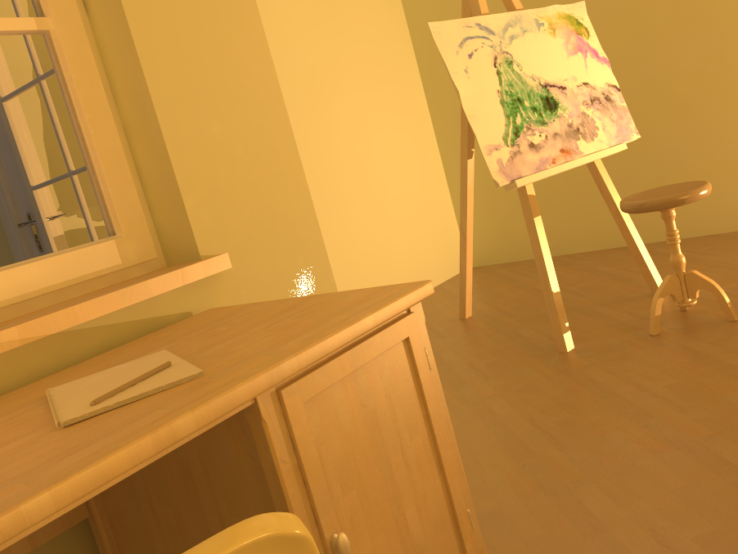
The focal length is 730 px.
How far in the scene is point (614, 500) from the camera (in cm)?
181

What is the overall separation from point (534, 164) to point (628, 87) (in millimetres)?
1799

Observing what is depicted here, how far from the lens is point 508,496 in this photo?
6.47ft

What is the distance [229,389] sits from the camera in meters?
1.00

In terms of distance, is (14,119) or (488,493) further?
(488,493)

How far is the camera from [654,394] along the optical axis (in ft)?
7.73

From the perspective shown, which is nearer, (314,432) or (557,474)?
(314,432)

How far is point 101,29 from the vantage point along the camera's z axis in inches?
72.0

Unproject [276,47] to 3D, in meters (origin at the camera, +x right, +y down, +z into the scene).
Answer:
(-0.53, -1.32, 4.16)

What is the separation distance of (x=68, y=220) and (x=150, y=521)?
0.77 m

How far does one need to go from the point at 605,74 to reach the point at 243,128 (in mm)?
2150

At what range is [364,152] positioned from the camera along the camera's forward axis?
15.3 feet

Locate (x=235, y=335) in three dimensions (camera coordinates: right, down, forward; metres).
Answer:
(-0.25, 0.11, 1.38)

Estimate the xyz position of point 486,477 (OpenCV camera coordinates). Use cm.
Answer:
(34, 58, 211)

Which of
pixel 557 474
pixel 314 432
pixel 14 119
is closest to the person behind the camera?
pixel 314 432

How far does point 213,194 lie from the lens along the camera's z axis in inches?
75.1

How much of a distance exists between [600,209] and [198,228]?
3.51 m

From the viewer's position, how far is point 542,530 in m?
1.76

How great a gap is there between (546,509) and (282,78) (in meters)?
3.04

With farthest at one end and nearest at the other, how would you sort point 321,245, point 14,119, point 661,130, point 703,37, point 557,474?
1. point 661,130
2. point 703,37
3. point 321,245
4. point 557,474
5. point 14,119

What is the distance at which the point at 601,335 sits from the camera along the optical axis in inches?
122

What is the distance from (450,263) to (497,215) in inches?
19.3
